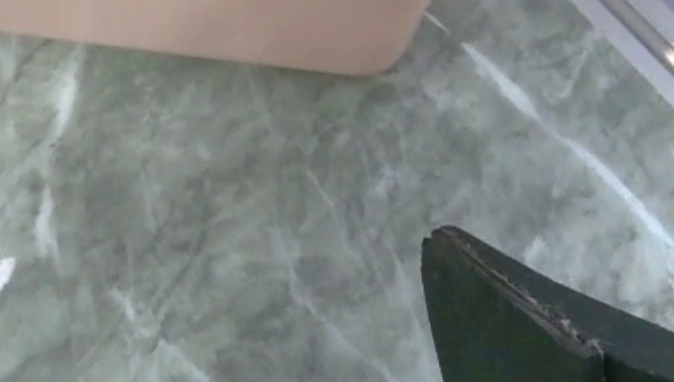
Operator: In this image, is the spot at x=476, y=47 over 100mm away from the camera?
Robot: yes
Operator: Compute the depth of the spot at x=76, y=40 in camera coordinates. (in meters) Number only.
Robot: 0.218
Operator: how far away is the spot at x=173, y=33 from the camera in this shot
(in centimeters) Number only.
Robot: 20.8
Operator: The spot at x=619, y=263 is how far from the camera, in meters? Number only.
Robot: 0.219
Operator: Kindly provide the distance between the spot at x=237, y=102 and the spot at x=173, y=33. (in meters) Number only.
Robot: 0.031
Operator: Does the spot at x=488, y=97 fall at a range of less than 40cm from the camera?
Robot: yes
